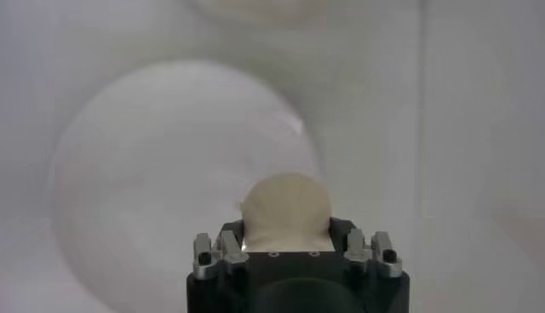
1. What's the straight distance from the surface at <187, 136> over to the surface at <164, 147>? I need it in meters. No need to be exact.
approximately 0.03 meters
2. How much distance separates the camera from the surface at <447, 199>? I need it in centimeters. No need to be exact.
approximately 47 centimeters
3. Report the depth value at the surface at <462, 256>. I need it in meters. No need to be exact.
approximately 0.47 meters
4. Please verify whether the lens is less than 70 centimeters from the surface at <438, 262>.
yes
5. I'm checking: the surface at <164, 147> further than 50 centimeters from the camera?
no
